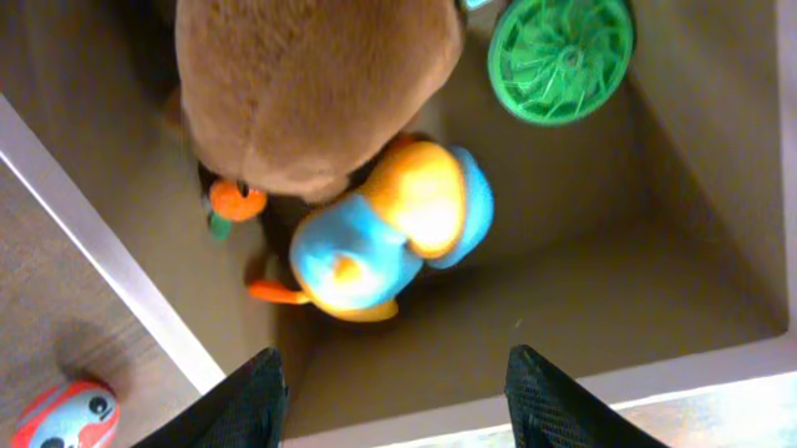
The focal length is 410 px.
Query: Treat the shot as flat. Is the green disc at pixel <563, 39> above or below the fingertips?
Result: above
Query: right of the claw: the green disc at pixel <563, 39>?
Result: yes
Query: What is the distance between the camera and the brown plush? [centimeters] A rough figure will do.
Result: 12 centimetres
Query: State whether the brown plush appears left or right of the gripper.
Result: left
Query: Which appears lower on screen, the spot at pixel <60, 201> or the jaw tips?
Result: the jaw tips
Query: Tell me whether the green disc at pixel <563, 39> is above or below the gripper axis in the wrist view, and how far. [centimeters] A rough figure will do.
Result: up by 7 centimetres
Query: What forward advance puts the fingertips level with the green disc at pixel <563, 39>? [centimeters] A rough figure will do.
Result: 9 centimetres
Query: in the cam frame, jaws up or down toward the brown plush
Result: up
